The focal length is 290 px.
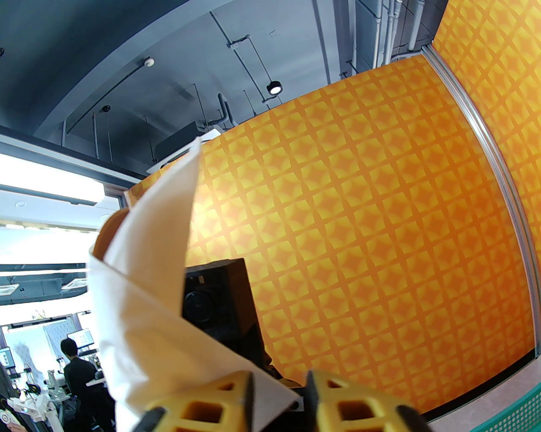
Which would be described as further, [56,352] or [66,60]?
[56,352]

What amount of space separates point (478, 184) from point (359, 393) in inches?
28.07

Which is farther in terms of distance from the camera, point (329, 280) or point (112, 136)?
point (112, 136)

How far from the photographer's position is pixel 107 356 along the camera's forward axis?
0.242 feet

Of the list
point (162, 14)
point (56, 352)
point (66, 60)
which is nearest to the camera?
point (162, 14)

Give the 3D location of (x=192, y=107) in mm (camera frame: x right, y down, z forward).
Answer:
(-960, -1466, 3016)

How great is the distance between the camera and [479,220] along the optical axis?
0.558 metres

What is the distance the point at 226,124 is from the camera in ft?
9.598

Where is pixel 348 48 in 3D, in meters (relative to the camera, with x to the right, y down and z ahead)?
(0.939, -2.277, 2.861)

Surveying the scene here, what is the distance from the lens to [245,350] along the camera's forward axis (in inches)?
5.99

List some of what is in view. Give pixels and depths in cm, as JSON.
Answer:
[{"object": "napkin", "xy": [139, 303], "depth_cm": 7.5}]

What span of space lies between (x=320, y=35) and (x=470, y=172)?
285.8 cm

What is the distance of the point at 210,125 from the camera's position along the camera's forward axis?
287.6cm

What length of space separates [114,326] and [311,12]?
3.150 m

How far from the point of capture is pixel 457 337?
559 millimetres

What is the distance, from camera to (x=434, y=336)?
0.576 metres

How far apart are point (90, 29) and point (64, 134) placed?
3.449ft

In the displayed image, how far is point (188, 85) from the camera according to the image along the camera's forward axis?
264.0 centimetres
